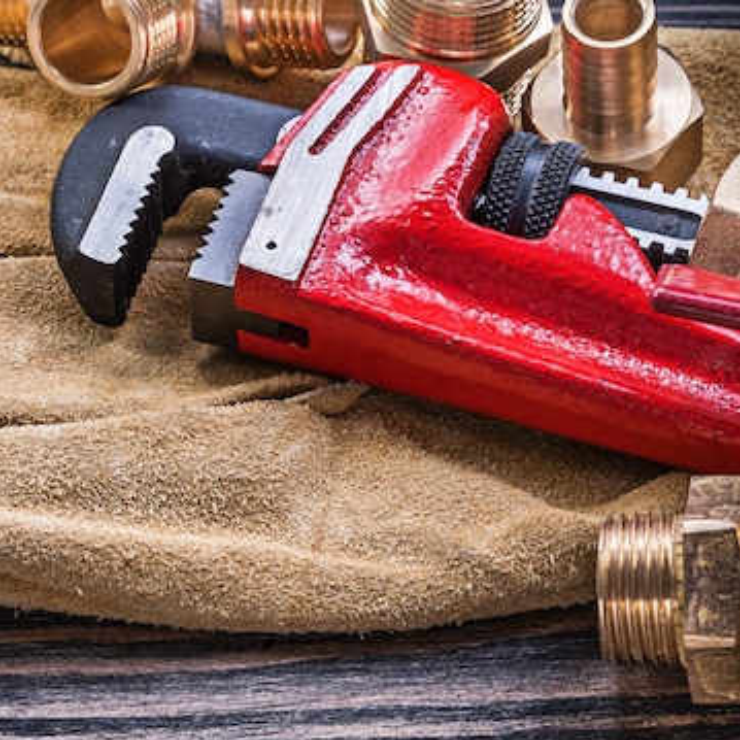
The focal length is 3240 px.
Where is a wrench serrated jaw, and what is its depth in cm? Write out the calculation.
Pixel: (126, 221)
Edges: (99, 320), (153, 126)
Apparent size = √((153 − 99)² + (320 − 126)²) = 201 px
Physical size ≈ 2.6 cm
Depth = focal length × physical size ÷ apparent size = 3240 × 2.6 ÷ 201 = 41.9 cm
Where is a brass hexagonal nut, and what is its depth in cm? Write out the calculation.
Pixel: (716, 592)
Edges: (714, 477), (718, 703)
Apparent size = √((718 − 714)² + (703 − 477)²) = 226 px
Physical size ≈ 2.6 cm
Depth = focal length × physical size ÷ apparent size = 3240 × 2.6 ÷ 226 = 37.3 cm
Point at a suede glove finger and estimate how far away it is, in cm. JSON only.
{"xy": [248, 516], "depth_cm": 40.0}
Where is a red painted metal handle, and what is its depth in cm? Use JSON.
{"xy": [532, 308], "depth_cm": 40.0}
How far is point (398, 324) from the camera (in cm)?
40.0
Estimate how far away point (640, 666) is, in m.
0.40
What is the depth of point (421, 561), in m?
0.39
